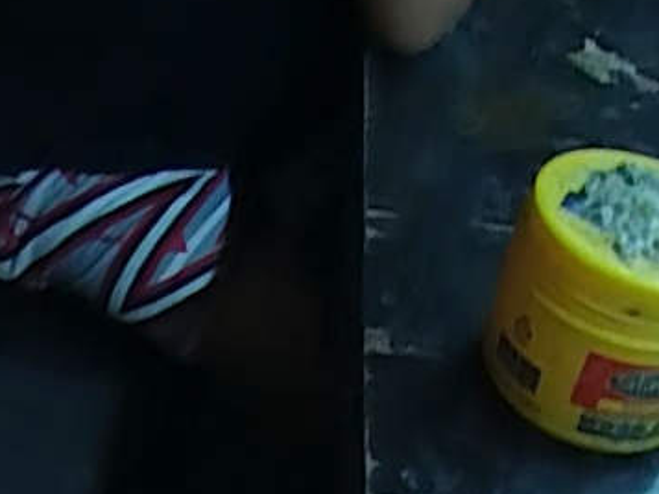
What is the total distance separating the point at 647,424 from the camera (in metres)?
0.409

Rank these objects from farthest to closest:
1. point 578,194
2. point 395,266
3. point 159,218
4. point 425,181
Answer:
point 159,218, point 425,181, point 395,266, point 578,194

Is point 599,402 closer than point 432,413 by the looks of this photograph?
Yes

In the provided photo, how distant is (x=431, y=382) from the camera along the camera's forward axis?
459 mm

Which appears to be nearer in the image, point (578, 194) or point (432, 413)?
point (578, 194)

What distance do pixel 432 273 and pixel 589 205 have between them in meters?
0.123

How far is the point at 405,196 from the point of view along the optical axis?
54.2 centimetres

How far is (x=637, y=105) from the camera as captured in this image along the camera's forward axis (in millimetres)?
616

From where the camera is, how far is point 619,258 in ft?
1.238

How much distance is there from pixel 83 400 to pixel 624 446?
429mm

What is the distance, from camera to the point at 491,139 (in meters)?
0.587

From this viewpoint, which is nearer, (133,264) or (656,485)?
(656,485)

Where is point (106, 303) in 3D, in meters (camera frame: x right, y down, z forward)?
(-0.155, 0.039, 0.722)

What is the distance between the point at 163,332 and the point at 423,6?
0.986ft

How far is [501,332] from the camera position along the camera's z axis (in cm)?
42.5

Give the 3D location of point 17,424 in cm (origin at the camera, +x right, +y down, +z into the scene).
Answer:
(-22.7, 12.9, 75.3)

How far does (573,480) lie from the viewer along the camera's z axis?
0.418 m

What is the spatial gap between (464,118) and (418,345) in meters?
0.180

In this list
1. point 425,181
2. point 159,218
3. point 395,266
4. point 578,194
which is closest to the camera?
point 578,194

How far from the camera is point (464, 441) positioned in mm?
428

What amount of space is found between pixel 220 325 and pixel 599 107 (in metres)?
0.269

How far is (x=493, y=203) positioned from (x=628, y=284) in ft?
0.592

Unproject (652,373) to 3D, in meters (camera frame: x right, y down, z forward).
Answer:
(0.119, 0.047, 0.390)
